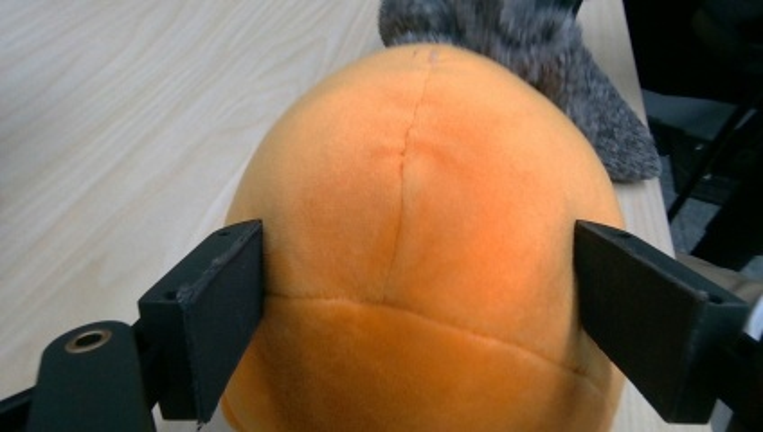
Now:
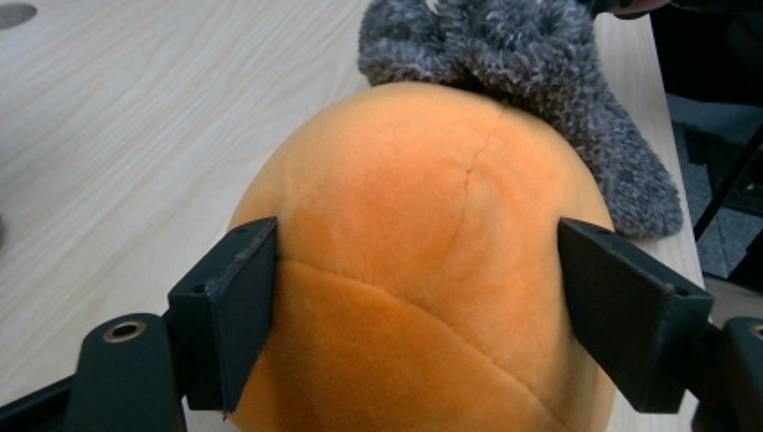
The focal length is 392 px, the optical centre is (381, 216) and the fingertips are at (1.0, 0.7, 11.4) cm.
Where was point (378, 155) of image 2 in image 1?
[393, 90]
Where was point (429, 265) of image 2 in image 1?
[435, 186]
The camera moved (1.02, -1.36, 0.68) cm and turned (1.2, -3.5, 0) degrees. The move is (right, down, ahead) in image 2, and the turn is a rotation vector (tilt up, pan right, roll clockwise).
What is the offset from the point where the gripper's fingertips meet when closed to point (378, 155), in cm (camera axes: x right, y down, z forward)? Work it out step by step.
Same point in image 1: (393, 90)
Lens distortion: small
With the camera's turn undone = (393, 90) rotated by (-1.2, 3.5, 0) degrees = (417, 99)
Shift in y = 99 − 155 = -56 px
Pixels from centre = 99 − 216 = -117 px
Depth = (focal length × move down − pixels from centre × move ahead) ÷ shift = (392 × (-1.36) − (-117) × 0.68) ÷ (-56) = (-533.12 − (-79.56)) ÷ (-56) = -453.56 ÷ (-56) = 8.1 cm
Right of the camera = (x − centre x) × depth ÷ focal length = (378 − 381) × 8.1 ÷ 392 = -0.1 cm
Down from the camera = (y − centre y) × depth ÷ focal length = (155 − 216) × 8.1 ÷ 392 = -1.3 cm
Offset = (right, down, depth) − fingertips = (-0.1, -1.3, 8.1) − (1.0, 0.7, 11.4) = (-1.1, -2.0, -3.3) cm
Between the fingers? no
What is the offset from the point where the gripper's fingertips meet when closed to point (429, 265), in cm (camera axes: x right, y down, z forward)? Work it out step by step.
Same point in image 1: (435, 186)
Lens distortion: small
With the camera's turn undone = (435, 186) rotated by (-1.2, 3.5, 0) degrees = (460, 194)
Shift in y = 194 − 265 = -71 px
Pixels from centre = 194 − 216 = -22 px
Depth = (focal length × move down − pixels from centre × move ahead) ÷ shift = (392 × (-1.36) − (-22) × 0.68) ÷ (-71) = (-533.12 − (-14.96)) ÷ (-71) = -518.16 ÷ (-71) = 7.3 cm
Right of the camera = (x − centre x) × depth ÷ focal length = (429 − 381) × 7.3 ÷ 392 = 0.9 cm
Down from the camera = (y − centre y) × depth ÷ focal length = (265 − 216) × 7.3 ÷ 392 = 0.9 cm
Offset = (right, down, depth) − fingertips = (0.9, 0.9, 7.3) − (1.0, 0.7, 11.4) = (-0.1, 0.2, -4.1) cm
Between the fingers? maybe
